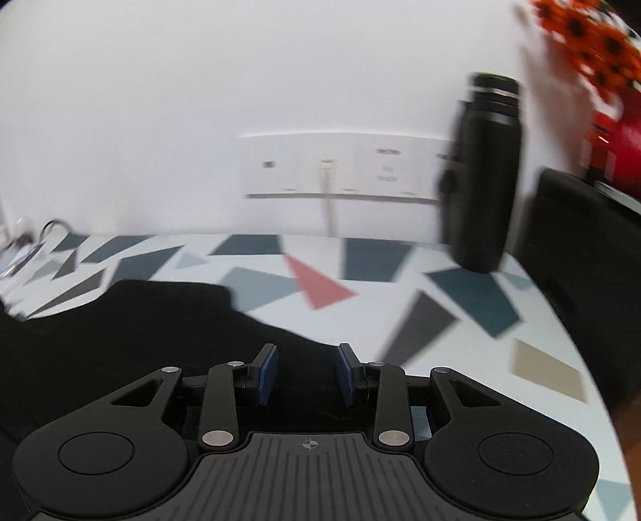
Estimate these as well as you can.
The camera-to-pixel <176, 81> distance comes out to 0.331 metres.
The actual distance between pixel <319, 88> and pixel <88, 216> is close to 0.490 metres.
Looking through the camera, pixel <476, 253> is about 0.299 metres away.
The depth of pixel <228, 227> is 0.435 metres.
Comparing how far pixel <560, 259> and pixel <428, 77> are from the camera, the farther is pixel <428, 77>.
